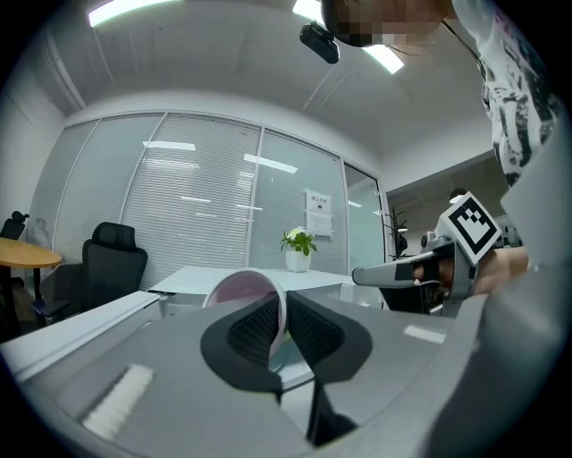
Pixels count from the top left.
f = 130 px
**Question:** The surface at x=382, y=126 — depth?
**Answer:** Roughly 1.83 meters

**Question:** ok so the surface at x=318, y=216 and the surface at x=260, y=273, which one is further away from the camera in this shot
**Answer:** The surface at x=318, y=216

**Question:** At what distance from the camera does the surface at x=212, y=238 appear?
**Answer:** Roughly 0.94 meters

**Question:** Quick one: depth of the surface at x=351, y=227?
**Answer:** Roughly 1.59 meters

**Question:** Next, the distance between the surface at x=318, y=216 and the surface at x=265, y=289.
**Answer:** Roughly 1.29 meters

